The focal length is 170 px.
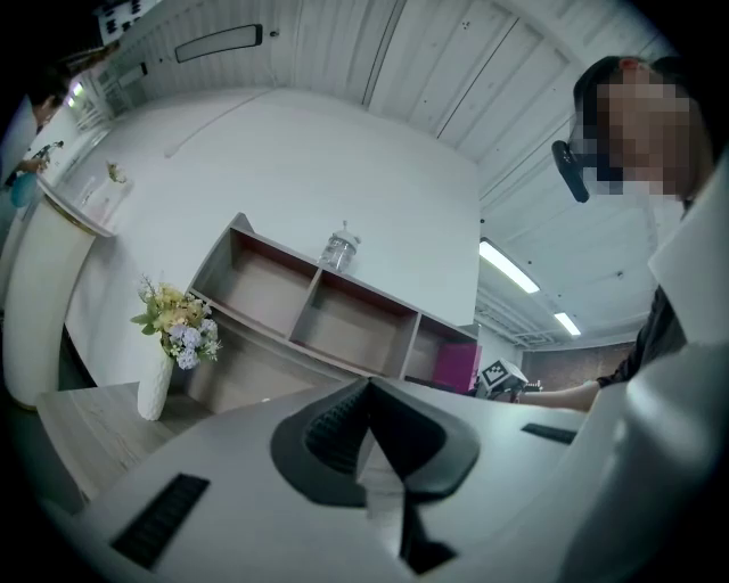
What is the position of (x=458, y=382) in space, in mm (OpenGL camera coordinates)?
(298, -288, -474)

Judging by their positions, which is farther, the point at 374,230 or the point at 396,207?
the point at 396,207

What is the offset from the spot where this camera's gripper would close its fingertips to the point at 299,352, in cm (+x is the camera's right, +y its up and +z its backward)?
(-20.9, -12.8, -37.5)

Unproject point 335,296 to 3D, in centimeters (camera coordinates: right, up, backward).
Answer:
(-10.1, -1.4, -57.0)

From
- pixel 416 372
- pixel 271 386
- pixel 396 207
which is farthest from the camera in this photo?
pixel 396 207

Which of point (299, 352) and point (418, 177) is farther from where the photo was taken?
point (418, 177)

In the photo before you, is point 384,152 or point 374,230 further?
point 384,152

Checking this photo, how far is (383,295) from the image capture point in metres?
0.484

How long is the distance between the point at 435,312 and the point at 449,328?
13.9 centimetres

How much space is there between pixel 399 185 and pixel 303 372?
942 mm

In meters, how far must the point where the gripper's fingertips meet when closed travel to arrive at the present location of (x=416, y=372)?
0.554

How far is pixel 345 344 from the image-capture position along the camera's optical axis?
1.774 feet

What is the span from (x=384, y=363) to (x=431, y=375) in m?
0.201

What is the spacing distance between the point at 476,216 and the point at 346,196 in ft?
2.693

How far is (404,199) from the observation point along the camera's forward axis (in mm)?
780

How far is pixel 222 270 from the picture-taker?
45.2cm

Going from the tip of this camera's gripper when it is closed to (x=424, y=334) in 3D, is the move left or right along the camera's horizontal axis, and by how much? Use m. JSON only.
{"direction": "right", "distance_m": 0.216}

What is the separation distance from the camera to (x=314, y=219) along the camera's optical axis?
2.058 ft

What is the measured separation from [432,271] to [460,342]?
311 mm

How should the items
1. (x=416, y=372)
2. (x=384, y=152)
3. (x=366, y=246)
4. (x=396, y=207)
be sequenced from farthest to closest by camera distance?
(x=384, y=152) → (x=396, y=207) → (x=366, y=246) → (x=416, y=372)

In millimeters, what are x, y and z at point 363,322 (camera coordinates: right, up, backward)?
(-5, -102, -572)

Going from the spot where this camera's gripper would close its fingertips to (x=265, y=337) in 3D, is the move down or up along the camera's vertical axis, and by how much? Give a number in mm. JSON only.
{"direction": "down", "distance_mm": 84}

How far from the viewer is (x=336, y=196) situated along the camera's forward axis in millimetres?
681

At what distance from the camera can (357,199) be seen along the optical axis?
70.3 cm

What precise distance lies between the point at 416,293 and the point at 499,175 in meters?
1.670

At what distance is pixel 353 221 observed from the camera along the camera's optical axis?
0.668 m

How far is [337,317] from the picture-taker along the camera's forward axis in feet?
1.824
